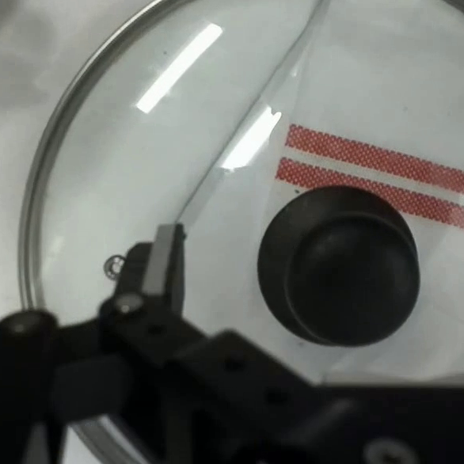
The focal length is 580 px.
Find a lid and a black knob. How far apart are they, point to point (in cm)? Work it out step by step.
Lid: pixel (323, 112), depth: about 25.2 cm
Black knob: pixel (337, 249), depth: about 19.0 cm
Offset in the image plane: about 5.2 cm
Depth offset = 25.2 - 19.0 = 6.2 cm
Straight-line distance = sqrt(offset in the image plane^2 + depth offset^2) = sqrt(5.2^2 + 6.2^2) = 8.1 cm
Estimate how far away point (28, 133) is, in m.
0.244
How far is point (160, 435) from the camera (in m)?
0.108
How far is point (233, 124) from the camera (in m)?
0.249
